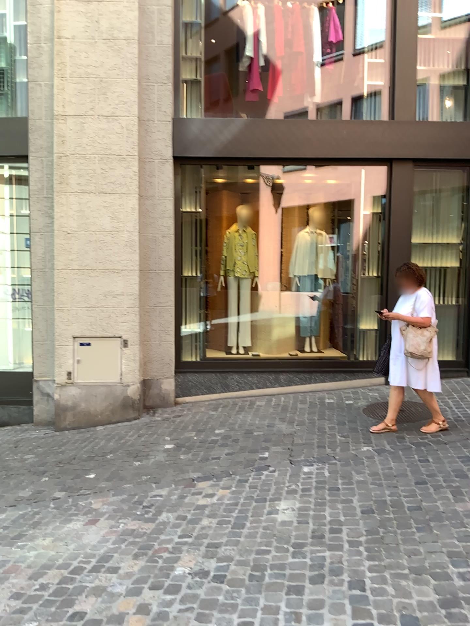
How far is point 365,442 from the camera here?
4.73m

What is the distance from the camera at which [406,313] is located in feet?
15.4

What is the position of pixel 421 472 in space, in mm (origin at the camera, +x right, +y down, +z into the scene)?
(1388, 1207, 3924)

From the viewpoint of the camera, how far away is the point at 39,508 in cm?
390

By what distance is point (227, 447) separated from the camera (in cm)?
489

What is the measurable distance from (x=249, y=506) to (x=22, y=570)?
56.4 inches

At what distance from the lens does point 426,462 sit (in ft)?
13.5

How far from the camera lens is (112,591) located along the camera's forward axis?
2.66 metres

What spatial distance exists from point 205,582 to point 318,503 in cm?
109

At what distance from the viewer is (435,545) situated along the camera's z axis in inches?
112

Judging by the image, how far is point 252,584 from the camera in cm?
259

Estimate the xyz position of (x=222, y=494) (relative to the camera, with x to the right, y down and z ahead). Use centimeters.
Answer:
(-10, 133, 380)

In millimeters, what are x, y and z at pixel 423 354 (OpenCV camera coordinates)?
(1702, 395, 4750)

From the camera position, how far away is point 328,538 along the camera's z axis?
300cm
